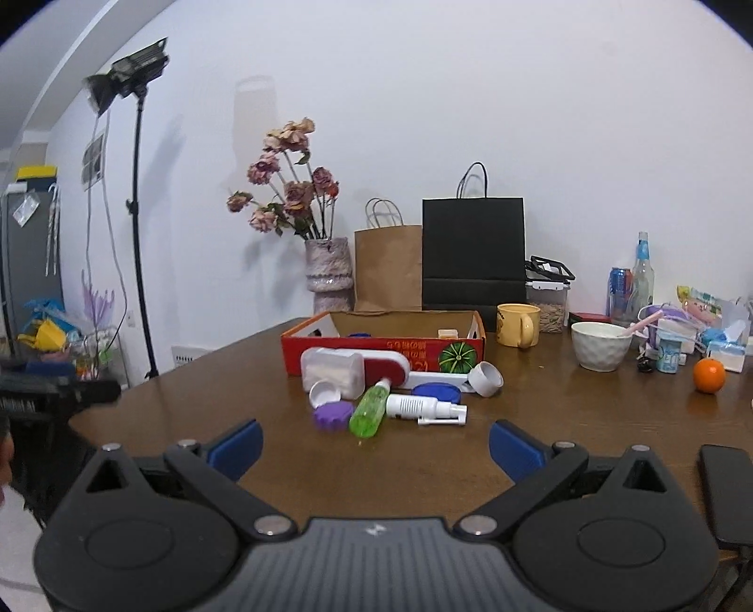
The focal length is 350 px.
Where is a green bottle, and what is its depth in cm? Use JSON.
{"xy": [370, 410], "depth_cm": 39.8}
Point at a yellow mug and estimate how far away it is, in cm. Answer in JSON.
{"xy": [518, 325], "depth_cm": 66.9}
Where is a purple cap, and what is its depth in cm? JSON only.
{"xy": [333, 414], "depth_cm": 41.1}
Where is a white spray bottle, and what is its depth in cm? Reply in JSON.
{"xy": [426, 408], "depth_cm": 40.8}
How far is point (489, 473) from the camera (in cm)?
30.9
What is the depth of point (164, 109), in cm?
114.7
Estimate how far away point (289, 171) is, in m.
1.013
